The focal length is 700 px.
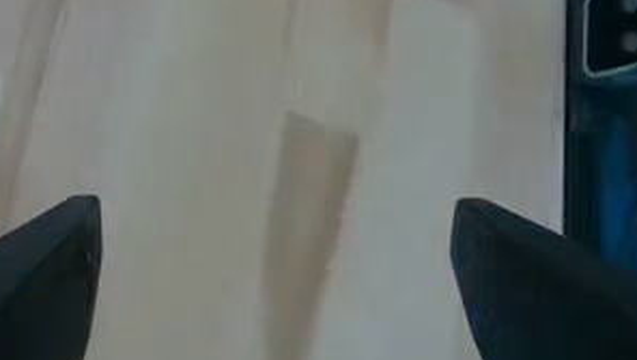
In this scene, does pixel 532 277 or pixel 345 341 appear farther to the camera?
pixel 345 341

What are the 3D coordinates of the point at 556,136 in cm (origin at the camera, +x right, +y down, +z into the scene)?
(10.3, -2.0, 32.1)

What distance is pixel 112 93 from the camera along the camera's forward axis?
0.722 feet

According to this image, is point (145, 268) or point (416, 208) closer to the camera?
point (145, 268)

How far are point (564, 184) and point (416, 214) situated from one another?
0.081 meters

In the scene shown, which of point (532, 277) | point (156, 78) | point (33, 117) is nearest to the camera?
point (532, 277)

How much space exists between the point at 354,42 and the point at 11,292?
0.217 meters

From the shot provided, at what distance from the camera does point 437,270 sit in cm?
27.7

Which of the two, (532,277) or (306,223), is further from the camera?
(306,223)

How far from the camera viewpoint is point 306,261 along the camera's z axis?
248mm

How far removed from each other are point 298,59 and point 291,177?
0.045 meters

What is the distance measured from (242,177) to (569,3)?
0.192 meters

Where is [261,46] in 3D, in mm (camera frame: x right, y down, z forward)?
(-21, -49, 251)

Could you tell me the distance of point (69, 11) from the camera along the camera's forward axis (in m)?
0.216

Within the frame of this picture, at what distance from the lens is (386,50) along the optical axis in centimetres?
27.9

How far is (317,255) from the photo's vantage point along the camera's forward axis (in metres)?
0.251

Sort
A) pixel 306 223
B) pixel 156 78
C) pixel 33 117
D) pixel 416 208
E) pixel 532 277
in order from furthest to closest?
1. pixel 416 208
2. pixel 306 223
3. pixel 156 78
4. pixel 33 117
5. pixel 532 277

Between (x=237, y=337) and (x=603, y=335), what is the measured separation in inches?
6.52

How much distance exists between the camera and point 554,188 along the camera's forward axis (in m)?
0.315

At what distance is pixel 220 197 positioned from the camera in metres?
0.235

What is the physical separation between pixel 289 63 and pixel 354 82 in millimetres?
28

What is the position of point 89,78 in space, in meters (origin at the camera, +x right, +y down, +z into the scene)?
(-0.074, -0.033, 0.217)

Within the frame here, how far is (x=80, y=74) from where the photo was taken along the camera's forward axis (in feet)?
0.706
